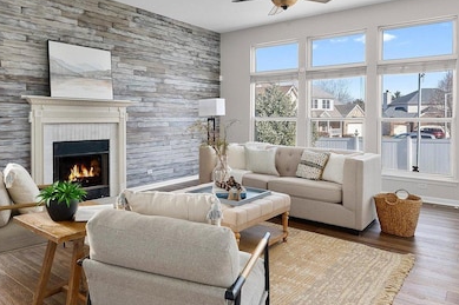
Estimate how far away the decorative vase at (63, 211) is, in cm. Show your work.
Edges: (45, 209), (77, 208)
Actual size ≈ 20.8 cm
Size in the image = √((77 − 45)² + (209 − 208)²) = 32 px
Focal length ≈ 360 px
Depth = focal length × actual size ÷ size in the image = 360 × 20.8 ÷ 32 = 234.0 cm
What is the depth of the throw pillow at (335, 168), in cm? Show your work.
Edges: (338, 153), (331, 182)
Actual size ≈ 34.6 cm
Size in the image = √((338 − 331)² + (182 − 153)²) = 30 px
Depth = focal length × actual size ÷ size in the image = 360 × 34.6 ÷ 30 = 415.2 cm
